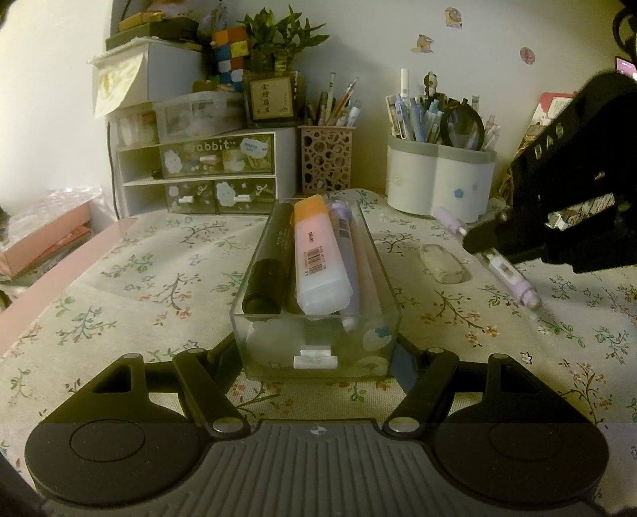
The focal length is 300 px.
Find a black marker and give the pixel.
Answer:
[269,263]

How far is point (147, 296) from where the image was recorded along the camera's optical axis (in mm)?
194

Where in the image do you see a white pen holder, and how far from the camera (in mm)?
[440,183], 304 mm

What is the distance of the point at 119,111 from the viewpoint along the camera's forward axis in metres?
0.254

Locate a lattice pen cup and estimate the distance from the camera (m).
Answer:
(327, 159), 0.381 m

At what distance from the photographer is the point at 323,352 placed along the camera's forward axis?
4.93 inches

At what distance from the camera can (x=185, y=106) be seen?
0.258 metres

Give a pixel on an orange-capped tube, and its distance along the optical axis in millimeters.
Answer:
(319, 259), 137 millimeters

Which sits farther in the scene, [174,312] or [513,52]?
[513,52]

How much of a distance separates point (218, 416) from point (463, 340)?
15.0 centimetres

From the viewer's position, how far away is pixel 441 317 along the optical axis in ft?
0.594

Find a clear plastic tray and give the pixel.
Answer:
(315,350)

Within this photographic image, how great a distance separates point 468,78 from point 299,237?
16.10 inches

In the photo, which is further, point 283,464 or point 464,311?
point 464,311

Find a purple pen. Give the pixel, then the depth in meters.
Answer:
(344, 231), 0.173 meters

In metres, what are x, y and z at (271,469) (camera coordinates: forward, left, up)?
(0.042, 0.008, -0.035)

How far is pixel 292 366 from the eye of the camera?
13.0 centimetres

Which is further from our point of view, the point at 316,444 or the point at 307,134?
the point at 307,134

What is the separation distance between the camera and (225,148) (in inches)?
11.49

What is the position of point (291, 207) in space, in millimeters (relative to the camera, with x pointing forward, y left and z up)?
(214, 19, 44)

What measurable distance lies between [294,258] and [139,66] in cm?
26.5

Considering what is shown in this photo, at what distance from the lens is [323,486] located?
0.128ft

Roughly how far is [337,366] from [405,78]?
0.393 metres
